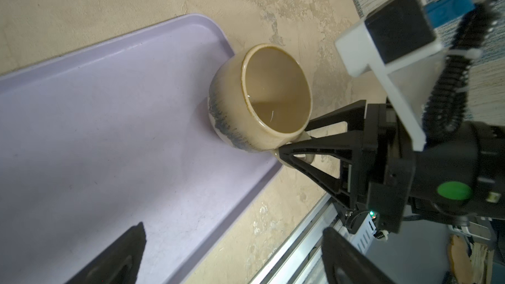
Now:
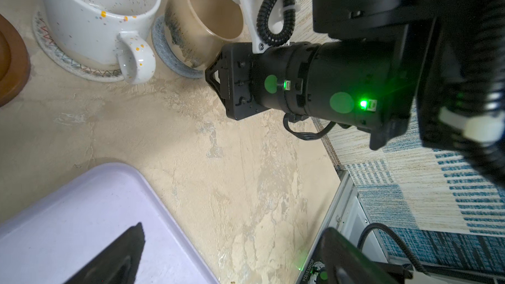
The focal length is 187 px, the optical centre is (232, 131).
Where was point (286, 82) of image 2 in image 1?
moved
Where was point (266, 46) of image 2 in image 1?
moved
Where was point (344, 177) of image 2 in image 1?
hidden
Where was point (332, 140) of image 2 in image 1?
hidden
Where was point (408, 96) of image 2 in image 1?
moved
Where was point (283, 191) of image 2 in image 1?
[336, 94]
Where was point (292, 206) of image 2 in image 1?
hidden
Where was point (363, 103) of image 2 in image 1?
moved
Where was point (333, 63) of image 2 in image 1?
moved
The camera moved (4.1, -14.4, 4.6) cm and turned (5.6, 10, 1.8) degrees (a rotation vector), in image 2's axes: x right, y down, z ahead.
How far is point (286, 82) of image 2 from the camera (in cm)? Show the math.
Same point in image 1: it moved, so can't triangulate
Estimated depth ≈ 15.1 cm
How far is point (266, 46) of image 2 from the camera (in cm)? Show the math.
Same point in image 1: it moved, so can't triangulate
Estimated depth ≈ 17.3 cm
